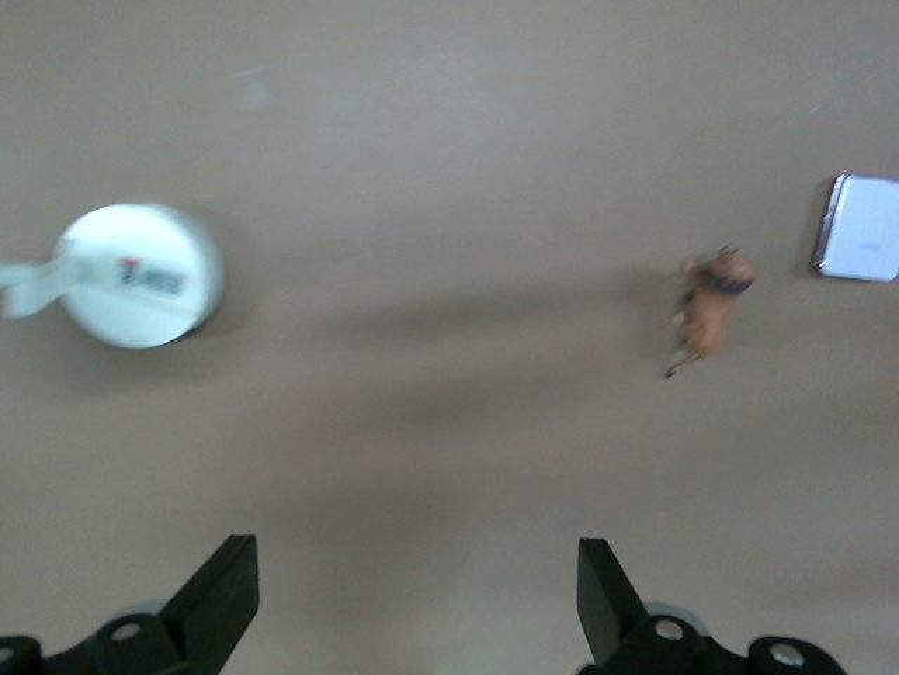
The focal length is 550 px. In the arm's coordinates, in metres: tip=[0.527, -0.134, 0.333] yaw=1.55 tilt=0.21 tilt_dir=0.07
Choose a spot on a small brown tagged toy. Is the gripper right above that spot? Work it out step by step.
Small brown tagged toy: pixel (719, 281)
Going straight down, the gripper lands at: (434, 303)
Gap right in the image ≈ 0.246 m
Gap up in the image ≈ 0.018 m
Image right, in the arm's axes = (cos(yaw), sin(yaw)) = (cos(1.55), sin(1.55)) = (0.021, 1.000)
Image up, in the arm's axes = (-sin(yaw), cos(yaw)) = (-1.000, 0.021)
Move = gap right * image right + gap up * image up = 0.246 * (0.021, 1.000) + 0.018 * (-1.000, 0.021) = (-0.013, 0.246) m
Goal = tip + move = (0.527, -0.134) + (-0.013, 0.246) = (0.514, 0.112) m
Distance to move = sqrt((-0.013)^2 + 0.246^2) = 0.246 m
Lined up (within 0.02 m)? 0.246 >= 0.02, so no
